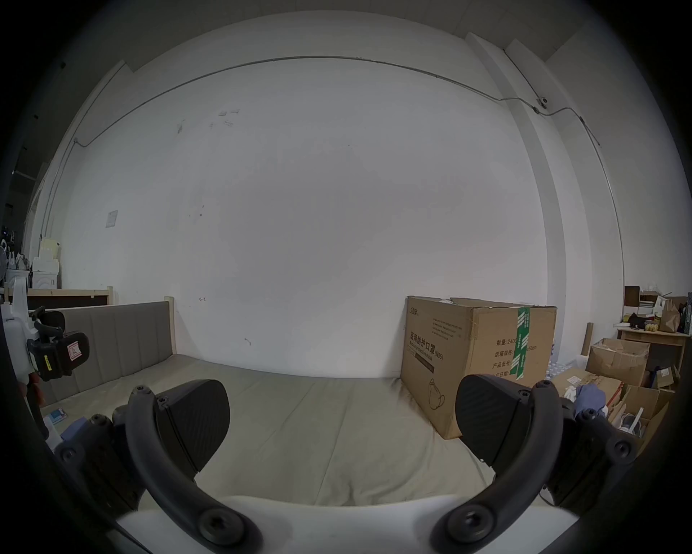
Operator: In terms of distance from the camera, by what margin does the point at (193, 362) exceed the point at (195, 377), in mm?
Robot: ~168 millimetres
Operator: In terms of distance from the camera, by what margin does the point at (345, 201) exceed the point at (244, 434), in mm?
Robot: ~650 millimetres
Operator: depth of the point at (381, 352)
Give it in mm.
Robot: ~1144 millimetres
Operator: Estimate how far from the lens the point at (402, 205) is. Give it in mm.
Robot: ~1175 millimetres
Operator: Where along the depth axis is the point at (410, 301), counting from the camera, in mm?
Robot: ~1118 millimetres
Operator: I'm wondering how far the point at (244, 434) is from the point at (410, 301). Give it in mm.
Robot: ~1020 millimetres
